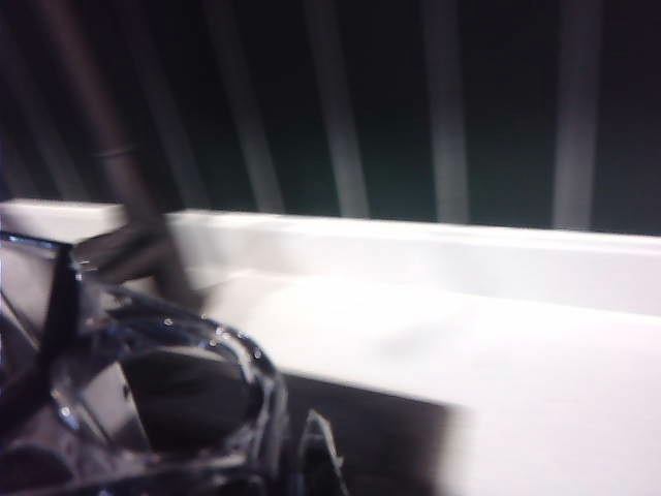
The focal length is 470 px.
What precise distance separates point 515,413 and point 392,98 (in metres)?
0.21

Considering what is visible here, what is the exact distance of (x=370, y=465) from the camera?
244 millimetres

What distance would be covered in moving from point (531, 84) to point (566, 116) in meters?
0.03

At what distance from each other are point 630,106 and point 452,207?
122mm

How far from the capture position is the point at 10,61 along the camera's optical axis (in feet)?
1.41

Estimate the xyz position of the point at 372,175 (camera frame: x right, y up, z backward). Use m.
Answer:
(0.027, 0.054, -0.353)

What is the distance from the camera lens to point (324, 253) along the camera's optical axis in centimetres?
39.3

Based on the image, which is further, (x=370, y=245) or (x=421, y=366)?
(x=370, y=245)

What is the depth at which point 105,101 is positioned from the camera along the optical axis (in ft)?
1.03

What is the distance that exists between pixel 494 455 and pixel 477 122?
0.654 feet

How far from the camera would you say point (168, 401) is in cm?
30.2

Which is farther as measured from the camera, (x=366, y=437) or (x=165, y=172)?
(x=165, y=172)

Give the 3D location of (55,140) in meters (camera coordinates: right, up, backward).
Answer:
(-0.274, 0.104, -0.459)

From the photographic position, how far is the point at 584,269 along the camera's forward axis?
1.044 feet

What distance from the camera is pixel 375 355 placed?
0.32 meters

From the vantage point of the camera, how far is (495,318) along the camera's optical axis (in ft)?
1.12

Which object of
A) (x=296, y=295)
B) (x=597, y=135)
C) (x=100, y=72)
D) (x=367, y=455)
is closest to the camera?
(x=367, y=455)
